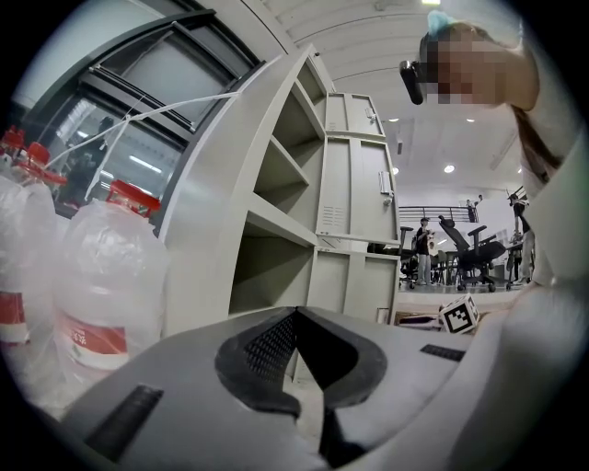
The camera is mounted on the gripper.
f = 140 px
The distance between the lens and the spot at (396, 137) is three hundred sixty-four centimetres.
Between the spot at (228, 189) and the spot at (316, 250), the one that lies farther from the camera is the spot at (316, 250).
The spot at (294, 310) lies at roughly ten centimetres from the camera.
From where the picture was taken, the spot at (409, 168) is about four hundred sixty centimetres away.
